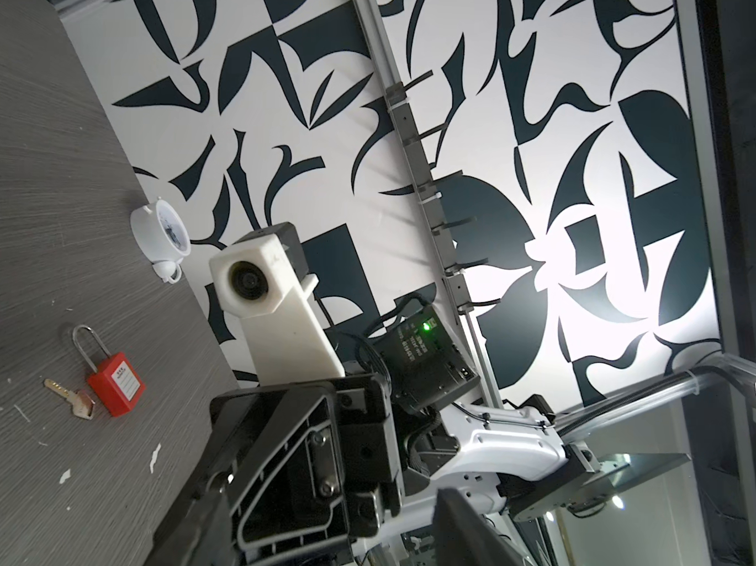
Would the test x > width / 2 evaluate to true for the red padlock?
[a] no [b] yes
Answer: a
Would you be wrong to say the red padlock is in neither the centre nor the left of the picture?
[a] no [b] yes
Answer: b
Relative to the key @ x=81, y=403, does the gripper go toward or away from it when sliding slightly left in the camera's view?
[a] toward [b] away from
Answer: a
